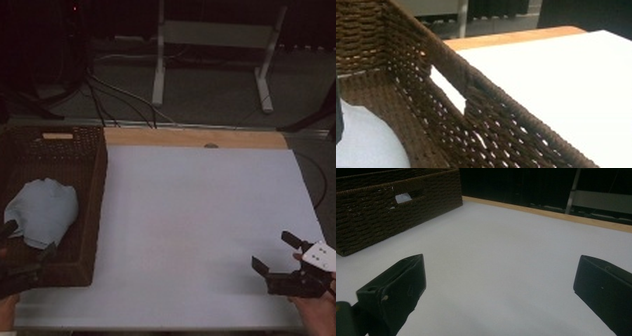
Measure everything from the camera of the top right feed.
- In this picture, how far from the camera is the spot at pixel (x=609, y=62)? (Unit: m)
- Approximately 0.593 m.
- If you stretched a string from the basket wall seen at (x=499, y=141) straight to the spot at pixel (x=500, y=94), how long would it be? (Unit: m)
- Approximately 0.037 m.
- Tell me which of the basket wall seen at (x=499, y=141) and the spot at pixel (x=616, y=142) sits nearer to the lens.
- The basket wall seen at (x=499, y=141), by the look of it.
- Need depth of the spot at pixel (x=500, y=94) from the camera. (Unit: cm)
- The depth is 21.2 cm.
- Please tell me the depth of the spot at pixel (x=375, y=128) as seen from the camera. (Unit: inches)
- Around 9.3 in.
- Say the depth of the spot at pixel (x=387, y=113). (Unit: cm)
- Roughly 36.0 cm.
